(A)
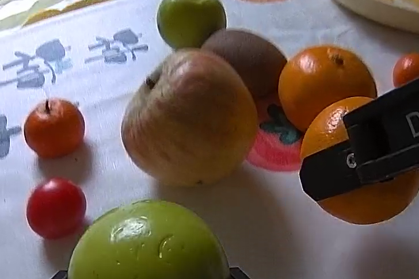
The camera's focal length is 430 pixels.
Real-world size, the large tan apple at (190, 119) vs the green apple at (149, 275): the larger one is the large tan apple.
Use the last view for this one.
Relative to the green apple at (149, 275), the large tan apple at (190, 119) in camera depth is farther.
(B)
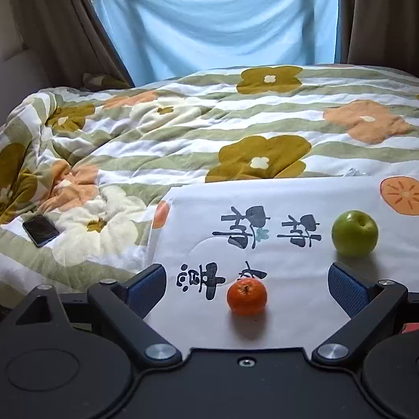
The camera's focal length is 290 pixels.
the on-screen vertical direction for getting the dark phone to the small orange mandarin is down
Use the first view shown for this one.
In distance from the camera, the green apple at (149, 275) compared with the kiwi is closer.
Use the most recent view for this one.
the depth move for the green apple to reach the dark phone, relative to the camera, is farther
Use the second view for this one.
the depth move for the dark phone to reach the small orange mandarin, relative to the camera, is closer
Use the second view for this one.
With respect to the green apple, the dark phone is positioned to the left in the frame.
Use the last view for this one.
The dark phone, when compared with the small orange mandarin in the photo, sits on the left.
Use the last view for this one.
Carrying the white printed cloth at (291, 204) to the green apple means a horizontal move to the right in the frame.
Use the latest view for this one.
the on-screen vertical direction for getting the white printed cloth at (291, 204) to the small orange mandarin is down
